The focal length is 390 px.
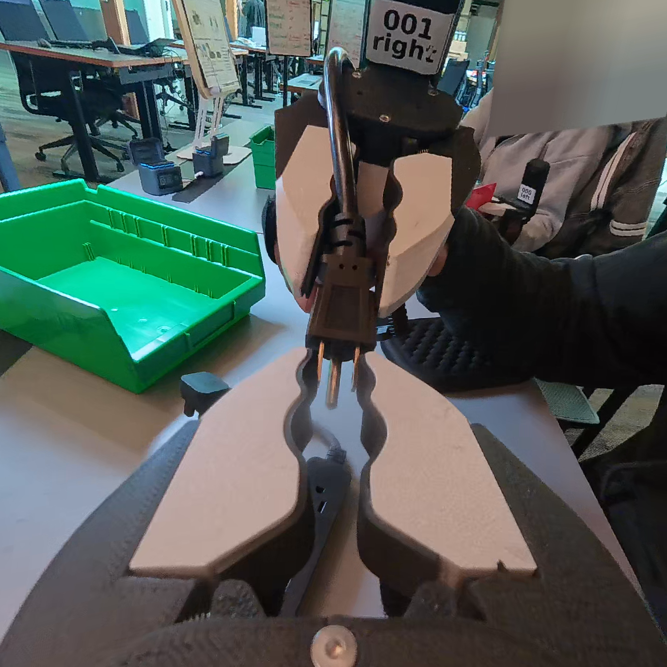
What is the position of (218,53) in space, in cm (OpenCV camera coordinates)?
(-29.3, -70.1, 111.6)

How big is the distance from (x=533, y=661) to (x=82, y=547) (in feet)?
0.230

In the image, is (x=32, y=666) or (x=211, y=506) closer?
(x=32, y=666)

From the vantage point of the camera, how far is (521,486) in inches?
2.93

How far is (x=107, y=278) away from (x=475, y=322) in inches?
18.76

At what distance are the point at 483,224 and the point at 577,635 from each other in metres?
0.329

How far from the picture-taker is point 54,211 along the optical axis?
52.6cm

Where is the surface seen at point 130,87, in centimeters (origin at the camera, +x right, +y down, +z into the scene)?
(-163.5, -192.4, 347.6)

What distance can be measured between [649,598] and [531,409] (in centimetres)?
19.2

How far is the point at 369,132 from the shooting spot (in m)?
0.204

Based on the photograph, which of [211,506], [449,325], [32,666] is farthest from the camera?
[449,325]

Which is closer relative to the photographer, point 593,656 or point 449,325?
point 593,656

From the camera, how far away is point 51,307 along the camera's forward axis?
1.119 ft

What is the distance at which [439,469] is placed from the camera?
78 mm

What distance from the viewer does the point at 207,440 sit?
0.283ft

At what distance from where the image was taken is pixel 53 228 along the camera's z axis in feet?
1.741

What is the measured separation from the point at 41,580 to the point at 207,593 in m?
0.026

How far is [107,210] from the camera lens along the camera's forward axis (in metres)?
0.549

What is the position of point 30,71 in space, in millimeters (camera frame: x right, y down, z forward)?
(-2053, -1729, 2945)

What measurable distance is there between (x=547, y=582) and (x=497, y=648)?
0.69 inches

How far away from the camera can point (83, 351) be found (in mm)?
369

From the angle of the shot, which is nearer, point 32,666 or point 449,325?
point 32,666

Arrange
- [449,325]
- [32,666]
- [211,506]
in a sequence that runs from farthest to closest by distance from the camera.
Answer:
[449,325] → [211,506] → [32,666]
